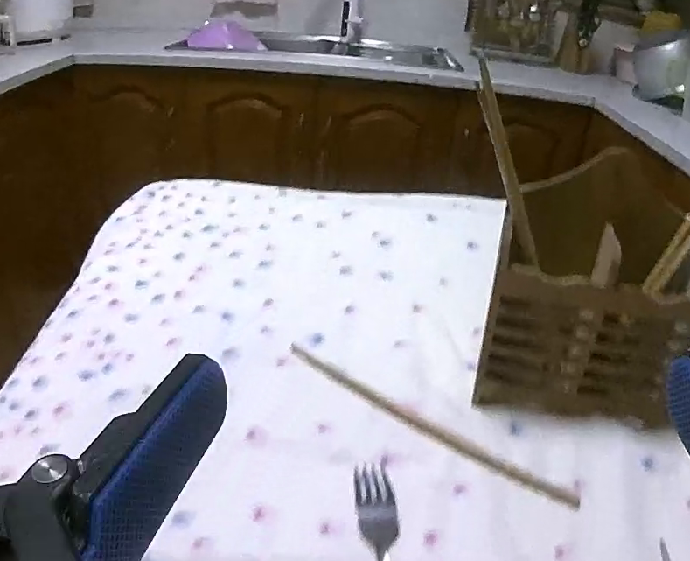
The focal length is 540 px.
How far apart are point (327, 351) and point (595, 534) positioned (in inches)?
9.37

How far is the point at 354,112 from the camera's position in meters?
1.317

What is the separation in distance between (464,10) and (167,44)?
0.980 meters

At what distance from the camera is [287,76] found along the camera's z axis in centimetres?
127.7

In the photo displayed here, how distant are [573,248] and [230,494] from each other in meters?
0.283

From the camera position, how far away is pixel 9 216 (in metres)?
1.122

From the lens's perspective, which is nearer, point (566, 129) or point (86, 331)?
point (86, 331)

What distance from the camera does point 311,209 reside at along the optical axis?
629 mm

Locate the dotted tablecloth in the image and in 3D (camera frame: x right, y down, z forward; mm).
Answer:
(293, 292), at (-47, 11, 489)

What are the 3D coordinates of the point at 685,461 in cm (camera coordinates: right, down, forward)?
(23.3, 14.0, 31.6)

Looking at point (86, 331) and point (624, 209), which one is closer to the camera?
point (624, 209)

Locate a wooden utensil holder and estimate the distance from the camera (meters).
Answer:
[590, 327], 0.323 meters

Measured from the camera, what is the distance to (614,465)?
1.056 feet

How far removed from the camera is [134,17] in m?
1.710

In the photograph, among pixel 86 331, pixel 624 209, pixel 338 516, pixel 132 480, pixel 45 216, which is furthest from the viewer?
pixel 45 216

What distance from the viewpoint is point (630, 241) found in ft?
1.139

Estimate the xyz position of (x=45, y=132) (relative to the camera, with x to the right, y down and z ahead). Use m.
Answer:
(-0.801, -0.345, 1.221)

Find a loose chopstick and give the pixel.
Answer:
[437,428]

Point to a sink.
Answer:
[328, 47]

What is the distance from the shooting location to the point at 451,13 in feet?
5.366

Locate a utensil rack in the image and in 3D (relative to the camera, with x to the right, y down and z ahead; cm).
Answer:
(512, 3), at (50.1, -85.5, 146.1)

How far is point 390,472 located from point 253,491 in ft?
0.280
